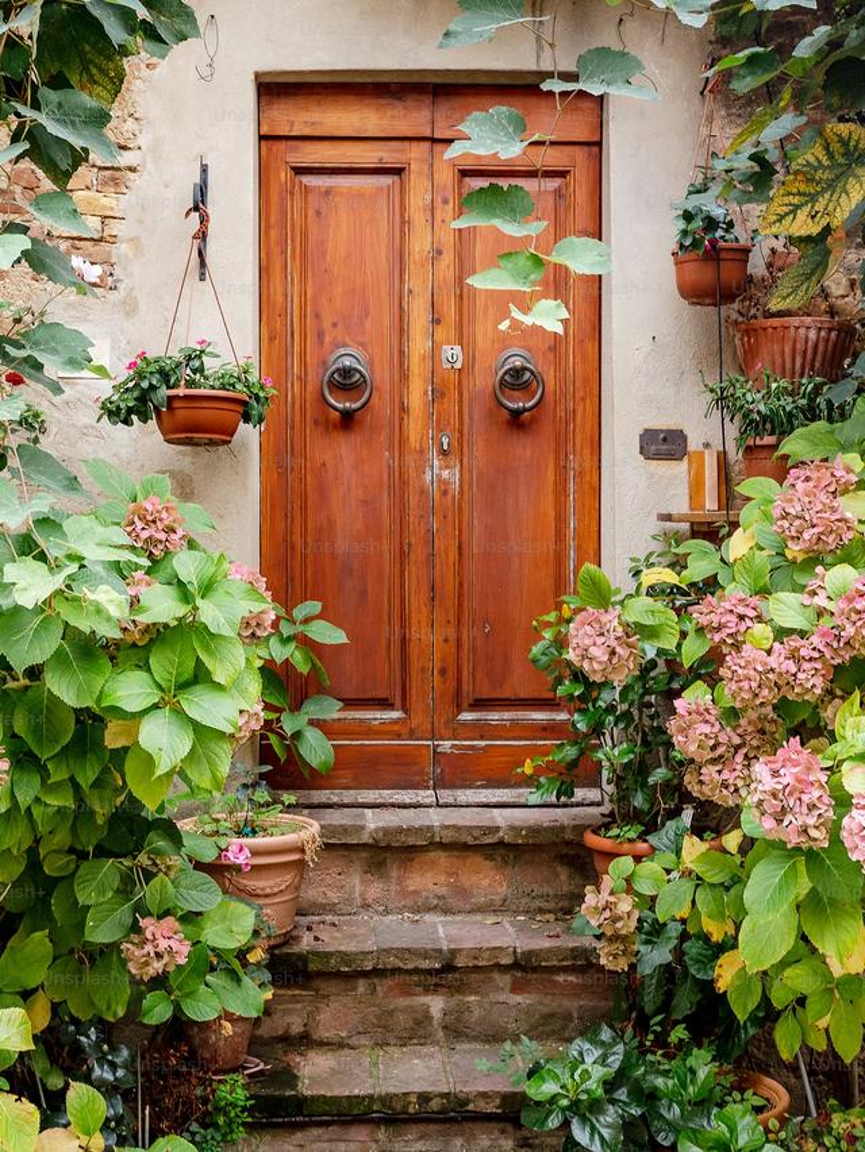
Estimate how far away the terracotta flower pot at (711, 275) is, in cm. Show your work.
Edge pixels: (674, 275), (747, 275)
Actual size ~ 22.1 cm
Size in pixels = 747 - 674 = 73 px
Focal length ~ 1260 px
Distance = focal length * actual size / size in pixels = 1260 * 22.1 / 73 = 381.5 cm
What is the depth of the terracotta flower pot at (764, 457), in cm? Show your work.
Edge pixels: (741, 460), (787, 460)
Actual size ~ 13.2 cm
Size in pixels = 787 - 741 = 46 px
Distance = focal length * actual size / size in pixels = 1260 * 13.2 / 46 = 361.6 cm
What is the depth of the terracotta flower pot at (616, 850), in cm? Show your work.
Edge pixels: (594, 868), (649, 843)
Actual size ~ 16.5 cm
Size in pixels = sqrt((649 - 594)**2 + (868 - 843)**2) = 60 px
Distance = focal length * actual size / size in pixels = 1260 * 16.5 / 60 = 346.5 cm
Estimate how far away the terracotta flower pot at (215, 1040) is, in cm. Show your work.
Edge pixels: (185, 1031), (253, 1031)
Actual size ~ 16.3 cm
Size in pixels = 253 - 185 = 68 px
Distance = focal length * actual size / size in pixels = 1260 * 16.3 / 68 = 302.0 cm
